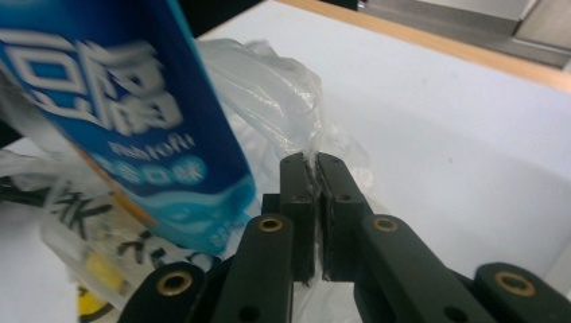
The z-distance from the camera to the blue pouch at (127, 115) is 4.4 inches.
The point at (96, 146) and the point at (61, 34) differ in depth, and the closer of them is the point at (61, 34).
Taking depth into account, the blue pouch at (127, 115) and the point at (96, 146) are 1.5 inches apart.
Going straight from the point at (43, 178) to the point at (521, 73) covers 17.8 inches.
